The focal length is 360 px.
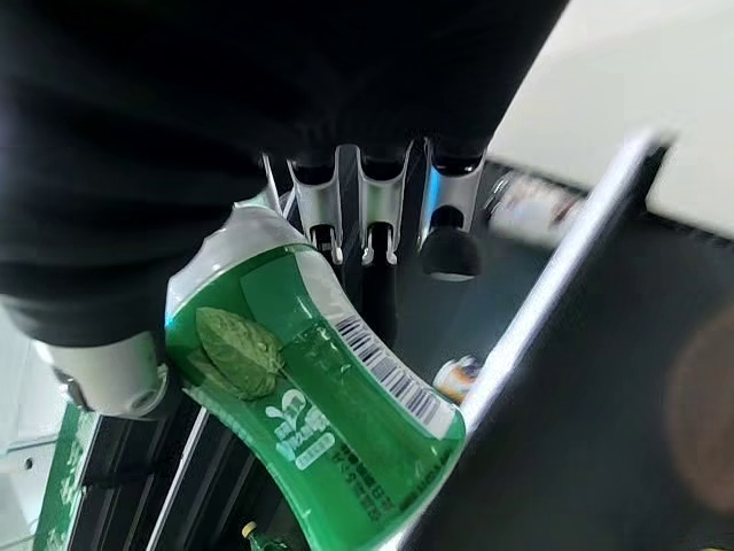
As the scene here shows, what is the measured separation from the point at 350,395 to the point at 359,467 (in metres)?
0.016

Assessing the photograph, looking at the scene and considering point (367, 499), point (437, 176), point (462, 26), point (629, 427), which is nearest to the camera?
point (462, 26)

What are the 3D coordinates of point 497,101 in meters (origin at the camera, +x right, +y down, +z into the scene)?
(0.029, -0.038, 0.071)

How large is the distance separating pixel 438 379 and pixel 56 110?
1.778ft

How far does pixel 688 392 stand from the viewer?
501mm

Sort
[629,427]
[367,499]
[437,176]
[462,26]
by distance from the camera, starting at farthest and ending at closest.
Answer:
[629,427]
[437,176]
[367,499]
[462,26]

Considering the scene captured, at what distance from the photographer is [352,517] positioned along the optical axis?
0.267ft

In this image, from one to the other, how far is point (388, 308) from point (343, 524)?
7.0 cm

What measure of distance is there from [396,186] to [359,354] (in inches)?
2.26

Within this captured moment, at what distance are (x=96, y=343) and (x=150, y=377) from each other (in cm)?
1.9

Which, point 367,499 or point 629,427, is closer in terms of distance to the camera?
point 367,499

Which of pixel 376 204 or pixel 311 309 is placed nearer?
pixel 311 309

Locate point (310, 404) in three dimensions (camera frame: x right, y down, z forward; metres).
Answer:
(-0.010, 0.028, 0.089)

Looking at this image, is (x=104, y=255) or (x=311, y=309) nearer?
(x=104, y=255)

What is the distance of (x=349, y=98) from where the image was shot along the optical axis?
0.066 meters

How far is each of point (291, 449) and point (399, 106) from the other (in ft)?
0.259

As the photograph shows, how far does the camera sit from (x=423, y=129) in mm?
74

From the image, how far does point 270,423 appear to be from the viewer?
0.090 m

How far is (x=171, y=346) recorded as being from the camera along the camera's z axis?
3.66 inches

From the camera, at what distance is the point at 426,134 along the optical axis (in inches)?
3.00

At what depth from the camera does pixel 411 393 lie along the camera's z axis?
99mm

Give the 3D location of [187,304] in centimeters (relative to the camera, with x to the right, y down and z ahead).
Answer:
(-4.3, 0.3, 9.6)

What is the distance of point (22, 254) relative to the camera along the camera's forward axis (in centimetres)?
5.5
